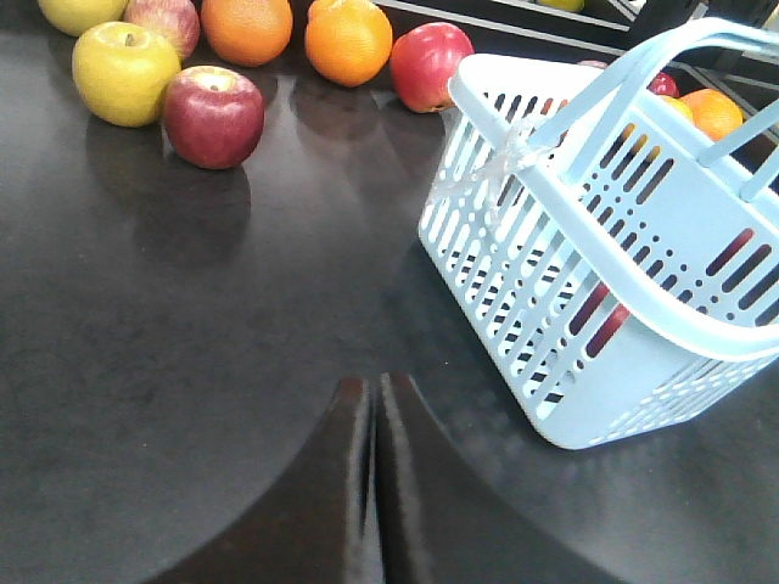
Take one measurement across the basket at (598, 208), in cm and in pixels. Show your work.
True size ≈ 22.9 cm
Endpoints: (598, 69), (598, 443)
Size in pixels = 443 - 69 = 374 px
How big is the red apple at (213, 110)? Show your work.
True size ≈ 8.2 cm
Endpoints: (213, 66), (213, 168)
Size in pixels = 168 - 66 = 102 px
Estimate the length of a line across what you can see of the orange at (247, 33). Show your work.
True size ≈ 8.8 cm
Endpoints: (205, 33), (291, 33)
Size in pixels = 291 - 205 = 86 px
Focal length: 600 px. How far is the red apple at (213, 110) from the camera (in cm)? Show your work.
Distance = focal length × true size / size in pixels = 600 × 8.2 / 102 = 48.2 cm
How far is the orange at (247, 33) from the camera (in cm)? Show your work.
Distance = focal length × true size / size in pixels = 600 × 8.8 / 86 = 61.4 cm
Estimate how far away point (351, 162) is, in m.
0.584
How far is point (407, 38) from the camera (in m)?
0.662
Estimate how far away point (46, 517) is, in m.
0.280
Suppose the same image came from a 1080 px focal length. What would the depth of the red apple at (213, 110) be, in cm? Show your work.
Distance = focal length × true size / size in pixels = 1080 × 8.2 / 102 = 86.8 cm
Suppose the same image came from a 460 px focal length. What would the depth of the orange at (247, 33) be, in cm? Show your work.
Distance = focal length × true size / size in pixels = 460 × 8.8 / 86 = 47.1 cm
